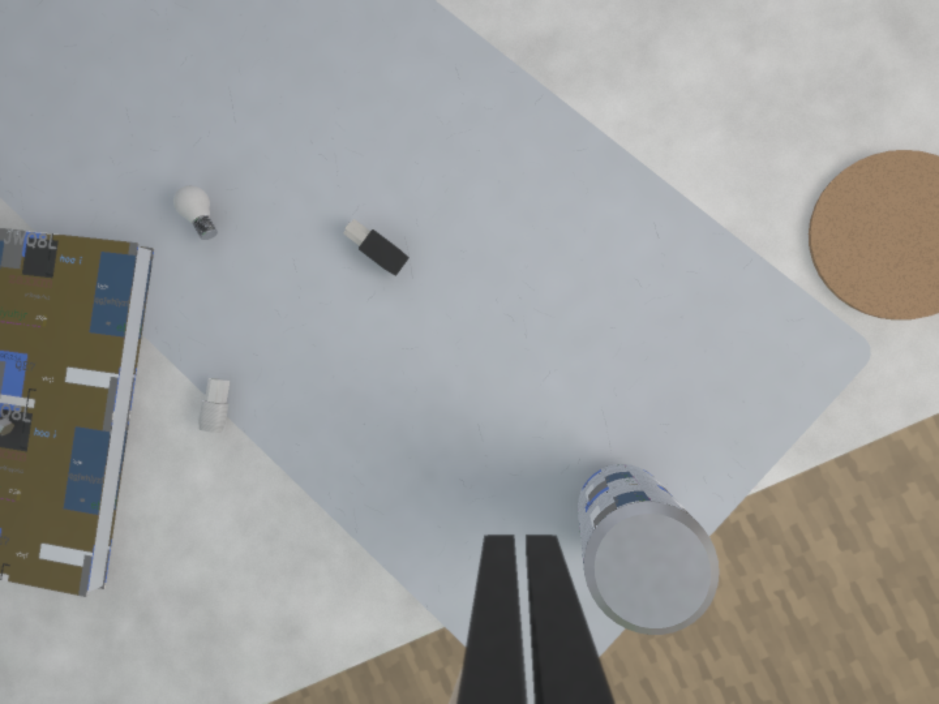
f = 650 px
The camera depth at the book is 17 inches.
In the end effector's own frame, reaching the can takes a move of 2 inches right, 3 inches down and 3 inches forward.
Aligning the TCP with the bulb requires a shift to the left.
The horizontal offset in the image from the tool tip to the coaster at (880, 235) is 9 inches right.
The approach-axis offset between the TCP and the bulb is 12 inches.
Right now, the plug at (214, 406) is 13 inches from the gripper tips.
